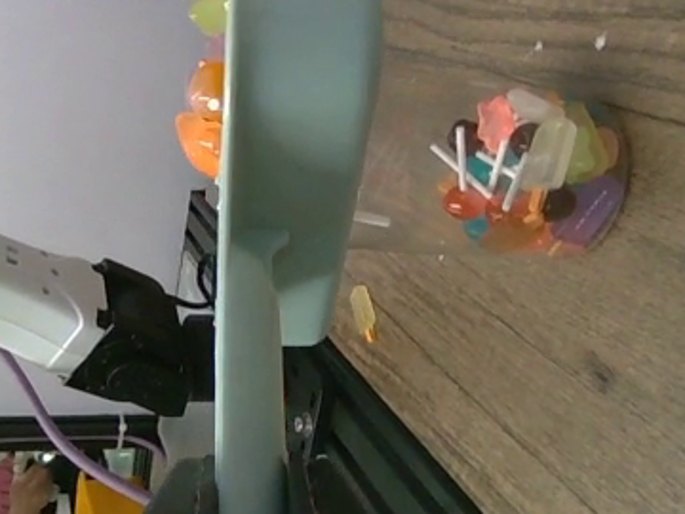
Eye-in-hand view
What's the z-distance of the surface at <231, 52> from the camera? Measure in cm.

Approx. 10cm

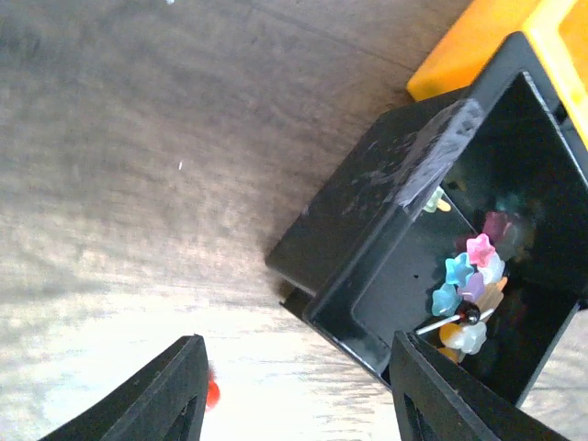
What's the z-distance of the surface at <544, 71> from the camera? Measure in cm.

Approx. 13cm

